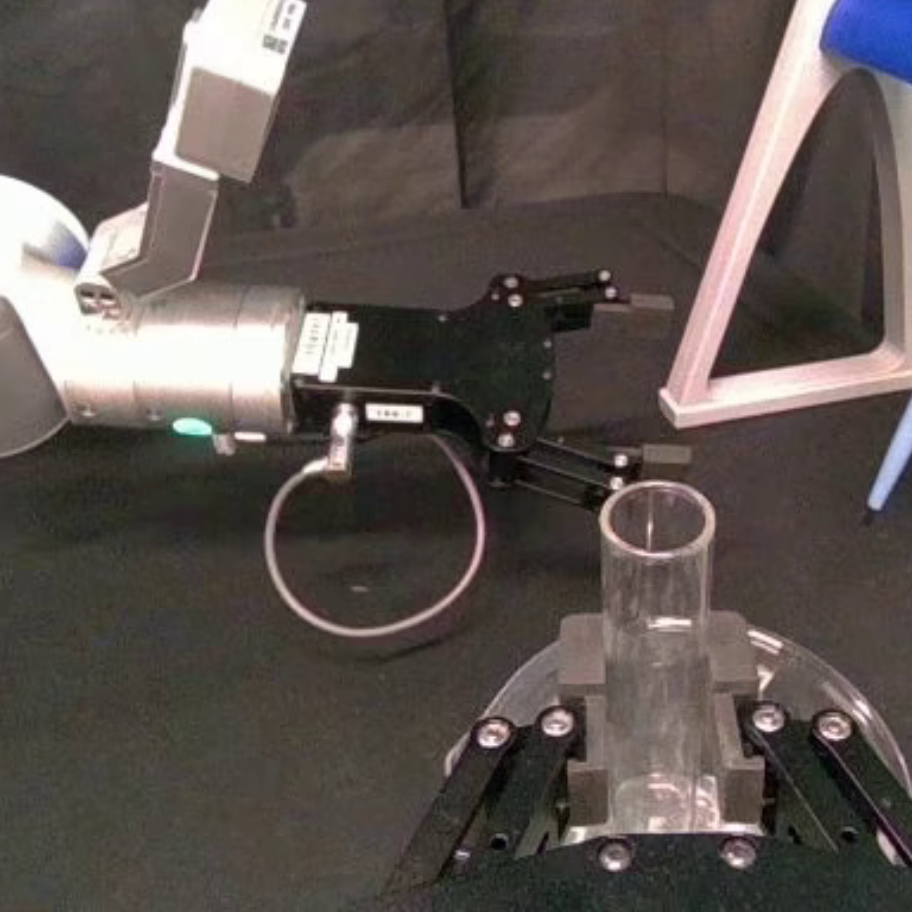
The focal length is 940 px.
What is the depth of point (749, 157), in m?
0.473
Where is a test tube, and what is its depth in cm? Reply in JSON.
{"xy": [656, 521], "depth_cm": 14.5}
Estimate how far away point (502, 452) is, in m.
0.333
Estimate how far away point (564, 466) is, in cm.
34.3
